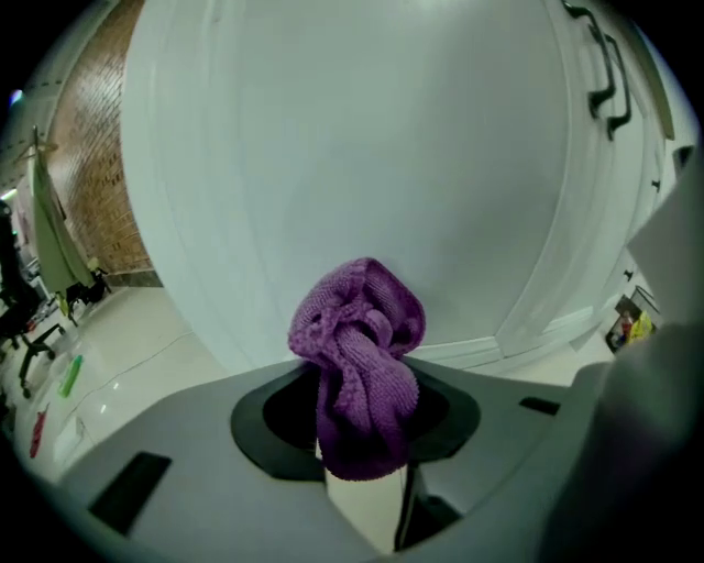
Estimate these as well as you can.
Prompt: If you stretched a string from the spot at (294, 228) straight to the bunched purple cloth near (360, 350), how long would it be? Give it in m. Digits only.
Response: 0.189

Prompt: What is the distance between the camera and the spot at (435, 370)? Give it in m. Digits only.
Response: 0.077

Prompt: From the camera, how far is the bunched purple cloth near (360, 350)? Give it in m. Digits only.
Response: 0.077

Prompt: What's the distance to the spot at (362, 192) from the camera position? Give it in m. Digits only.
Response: 0.191

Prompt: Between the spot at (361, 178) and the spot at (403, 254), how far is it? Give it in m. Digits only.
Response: 0.115

